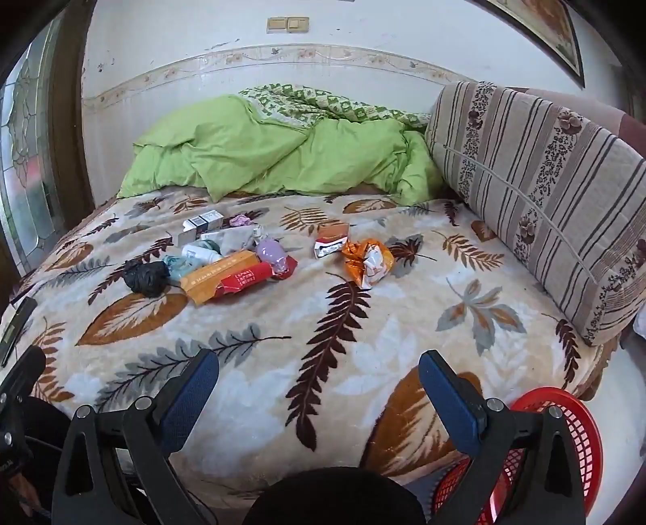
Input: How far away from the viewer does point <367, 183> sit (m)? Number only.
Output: 0.726
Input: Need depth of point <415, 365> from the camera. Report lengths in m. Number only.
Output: 0.228
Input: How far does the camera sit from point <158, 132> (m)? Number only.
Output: 0.621
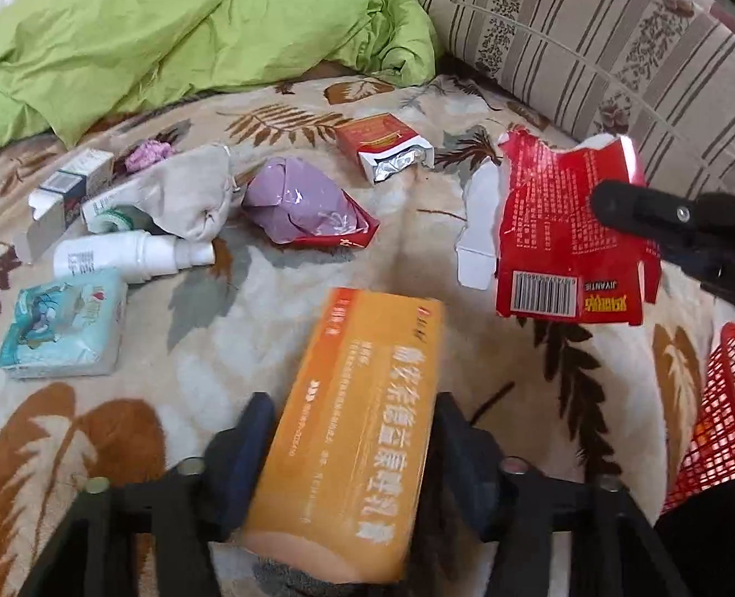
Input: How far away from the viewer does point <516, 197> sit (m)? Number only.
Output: 0.132
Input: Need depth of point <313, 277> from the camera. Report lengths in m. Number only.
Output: 0.174
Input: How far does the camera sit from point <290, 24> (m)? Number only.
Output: 0.403
